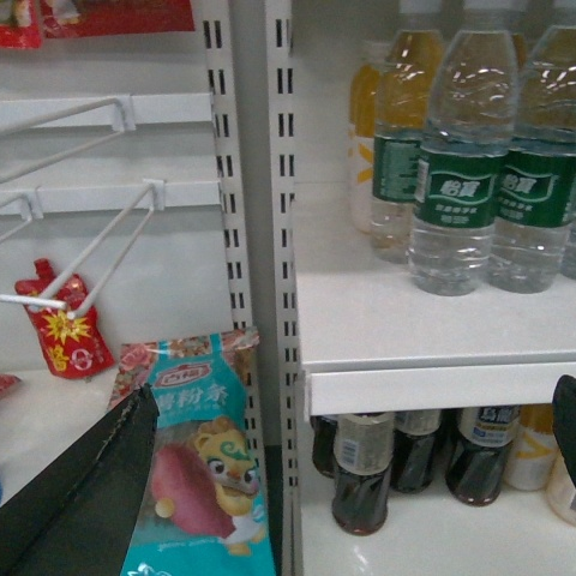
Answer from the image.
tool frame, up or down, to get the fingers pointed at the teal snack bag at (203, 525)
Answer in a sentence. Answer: In the gripper frame, the vertical direction toward the teal snack bag at (203, 525) is down.
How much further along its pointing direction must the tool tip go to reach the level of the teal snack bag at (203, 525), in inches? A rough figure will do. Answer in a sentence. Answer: For the fingertips to be even with the teal snack bag at (203, 525), the arm must advance 8 inches.
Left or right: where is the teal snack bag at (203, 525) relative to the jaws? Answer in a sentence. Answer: The teal snack bag at (203, 525) is positioned to the gripper's left.
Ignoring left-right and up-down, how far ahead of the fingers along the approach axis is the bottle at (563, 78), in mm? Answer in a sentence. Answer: The along-axis distance from the fingertips to the bottle at (563, 78) works out to 289 millimetres.
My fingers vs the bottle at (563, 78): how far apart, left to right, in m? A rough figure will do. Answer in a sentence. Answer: To line the gripper up with the bottle at (563, 78), it needs to move 0.17 metres to the right.
